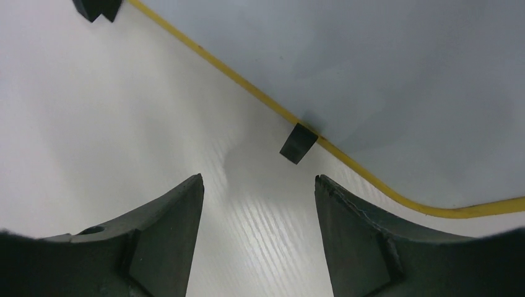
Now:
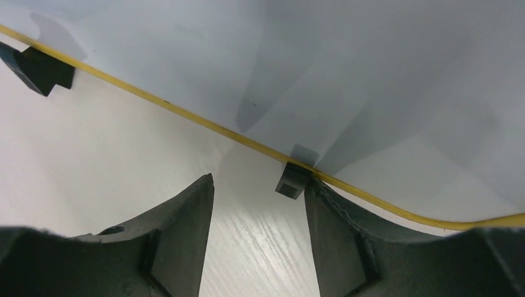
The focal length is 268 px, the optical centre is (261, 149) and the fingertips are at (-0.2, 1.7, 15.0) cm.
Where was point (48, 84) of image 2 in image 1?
[96, 11]
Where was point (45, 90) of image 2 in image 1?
[91, 16]
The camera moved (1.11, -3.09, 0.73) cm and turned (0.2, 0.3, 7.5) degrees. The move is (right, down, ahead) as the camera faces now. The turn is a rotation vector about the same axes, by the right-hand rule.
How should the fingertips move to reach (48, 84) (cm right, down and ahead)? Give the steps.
Match in image 1: (96, 11)
Lens distortion: small
Without the rotation = (96, 11) rotated by (-0.2, -0.3, -7.5) degrees = (78, 35)
Disparity in y = 35 - 84 = -49 px
Pixels from centre = 35 - 149 = -114 px
Depth = (focal length * move down - pixels from centre * move ahead) / disparity = (268 * (-3.09) - (-114) * 0.73) / (-49) = (-828.12 - (-83.22)) / (-49) = -744.9 / (-49) = 15.2 cm
Right of the camera = (x - centre x) * depth / focal length = (48 - 261) * 15.2 / 268 = -12.1 cm
Down from the camera = (y - centre y) * depth / focal length = (84 - 149) * 15.2 / 268 = -3.7 cm
From the fingertips = (right, down, depth) - fingertips = (-12.1, -3.7, 15.2) - (-0.2, 1.7, 15.0) = (-11.9, -5.4, 0.2) cm
Between the fingers? no
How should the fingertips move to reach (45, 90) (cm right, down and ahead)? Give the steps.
Match in image 1: (91, 16)
Lens distortion: small
Without the rotation = (91, 16) rotated by (-0.2, -0.3, -7.5) degrees = (73, 40)
Disparity in y = 40 - 90 = -50 px
Pixels from centre = 40 - 149 = -109 px
Depth = (focal length * move down - pixels from centre * move ahead) / disparity = (268 * (-3.09) - (-109) * 0.73) / (-50) = (-828.12 - (-79.57)) / (-50) = -748.55 / (-50) = 15.0 cm
Right of the camera = (x - centre x) * depth / focal length = (45 - 261) * 15.0 / 268 = -12.1 cm
Down from the camera = (y - centre y) * depth / focal length = (90 - 149) * 15.0 / 268 = -3.3 cm
From the fingertips = (right, down, depth) - fingertips = (-12.1, -3.3, 15.0) - (-0.2, 1.7, 15.0) = (-11.9, -5.0, 0.0) cm
Between the fingers? no
